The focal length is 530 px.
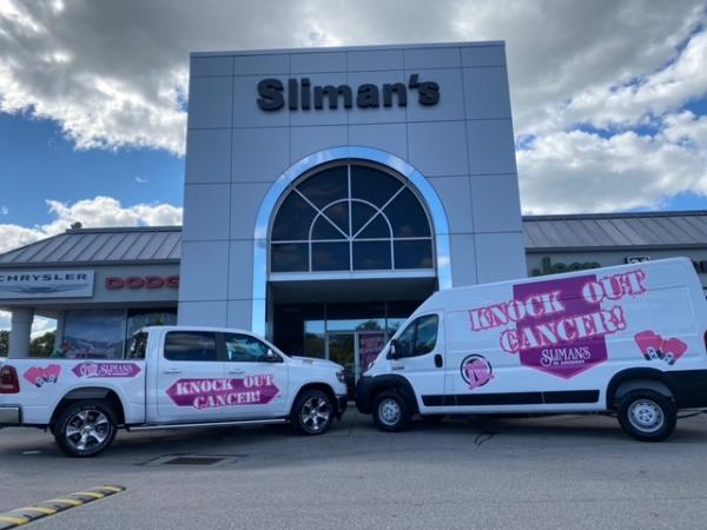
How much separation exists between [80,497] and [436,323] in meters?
6.36

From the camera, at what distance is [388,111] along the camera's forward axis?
15.9 metres

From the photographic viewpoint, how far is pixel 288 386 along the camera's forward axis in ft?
30.4

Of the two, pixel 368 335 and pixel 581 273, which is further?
pixel 368 335

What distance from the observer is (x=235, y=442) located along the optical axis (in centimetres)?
919

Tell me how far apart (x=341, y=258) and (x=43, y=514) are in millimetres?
11139

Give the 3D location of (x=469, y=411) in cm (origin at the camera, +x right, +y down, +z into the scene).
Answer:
(205, 259, 928)

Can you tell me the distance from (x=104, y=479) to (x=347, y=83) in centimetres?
1307

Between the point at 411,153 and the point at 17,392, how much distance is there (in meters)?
11.6

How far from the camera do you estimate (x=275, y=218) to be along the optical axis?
15.6m

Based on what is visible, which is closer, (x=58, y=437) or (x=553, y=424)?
(x=58, y=437)

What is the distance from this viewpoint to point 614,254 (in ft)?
56.3

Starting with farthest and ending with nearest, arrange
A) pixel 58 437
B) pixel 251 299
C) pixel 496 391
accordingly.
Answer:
pixel 251 299 > pixel 496 391 > pixel 58 437

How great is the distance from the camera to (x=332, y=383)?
981 centimetres

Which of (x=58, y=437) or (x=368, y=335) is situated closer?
(x=58, y=437)

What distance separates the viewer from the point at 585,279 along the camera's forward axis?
28.7 ft

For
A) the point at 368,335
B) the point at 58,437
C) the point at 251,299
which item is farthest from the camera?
the point at 368,335

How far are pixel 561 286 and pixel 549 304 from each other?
1.17 feet

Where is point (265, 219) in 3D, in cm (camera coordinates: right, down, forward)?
(-254, -131, 1520)

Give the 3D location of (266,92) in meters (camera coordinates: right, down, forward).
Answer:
(-2.64, -5.26, 16.03)

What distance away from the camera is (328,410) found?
9703mm

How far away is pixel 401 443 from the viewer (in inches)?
331

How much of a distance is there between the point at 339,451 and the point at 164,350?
322 centimetres
